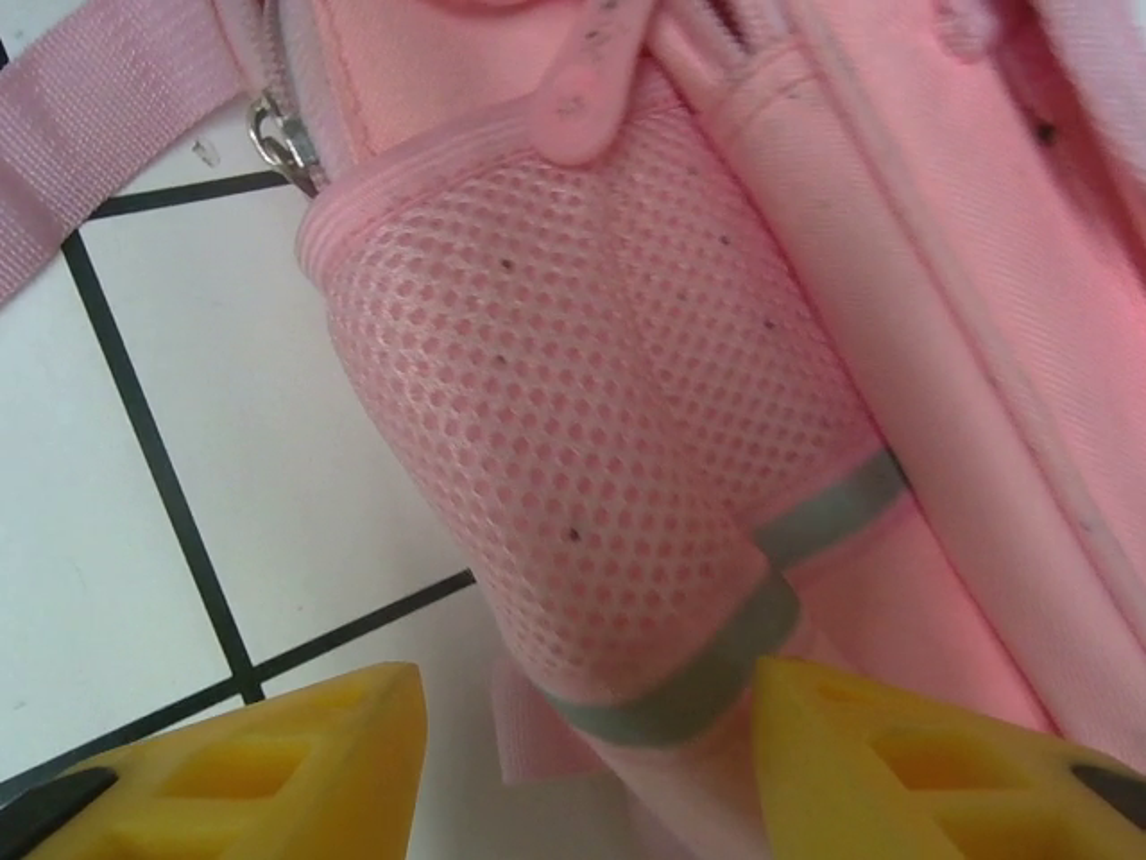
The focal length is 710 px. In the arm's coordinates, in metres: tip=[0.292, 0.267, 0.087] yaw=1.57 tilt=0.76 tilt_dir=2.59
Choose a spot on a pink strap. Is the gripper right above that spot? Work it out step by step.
Pink strap: pixel (129, 72)
Where the gripper would land: (574, 693)
Gap right in the image ~ -0.068 m
Gap up in the image ~ 0.118 m
Image right, in the arm's axes = (cos(yaw), sin(yaw)) = (cos(1.57), sin(1.57)) = (0.001, 1.000)
Image up, in the arm's axes = (-sin(yaw), cos(yaw)) = (-1.000, 0.001)
Move = gap right * image right + gap up * image up = -0.068 * (0.001, 1.000) + 0.118 * (-1.000, 0.001) = (-0.118, -0.068) m
Target = tip + move = (0.292, 0.267) + (-0.118, -0.068) = (0.174, 0.199) m
Length of the move = sqrt((-0.118)**2 + (-0.068)**2) = 0.136 m
Lined up (within 0.02 m)? 0.136 >= 0.02, so no
